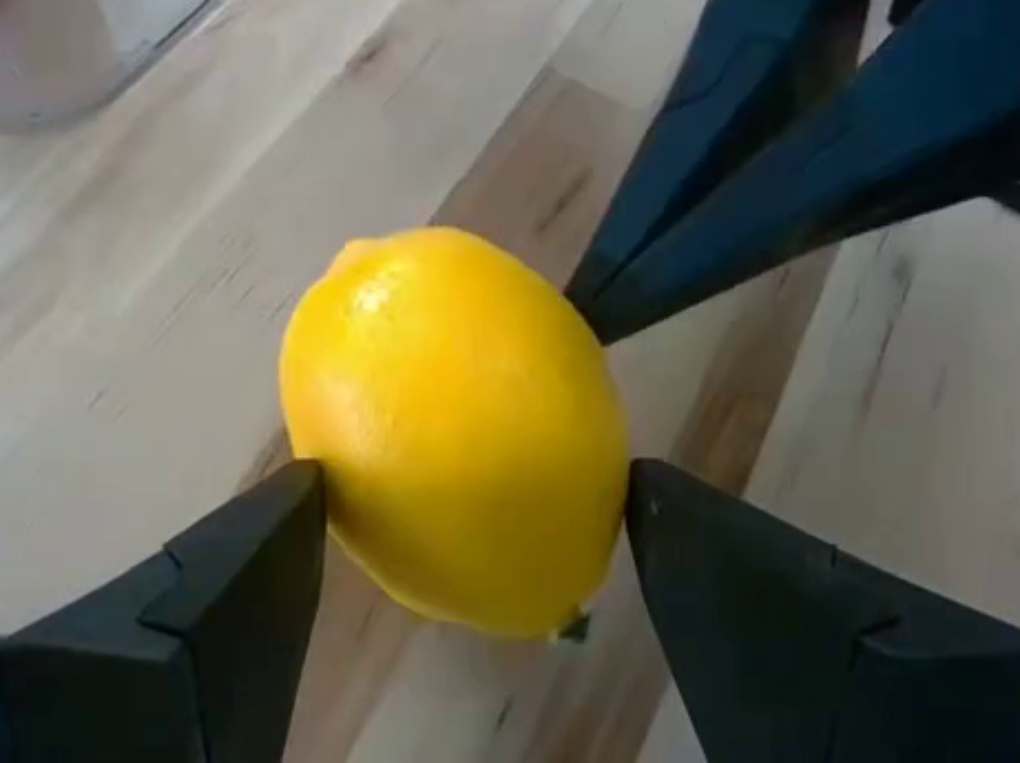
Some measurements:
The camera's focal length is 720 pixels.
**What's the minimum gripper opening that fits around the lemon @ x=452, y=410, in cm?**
6.1cm

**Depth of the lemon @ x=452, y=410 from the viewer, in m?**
0.096m

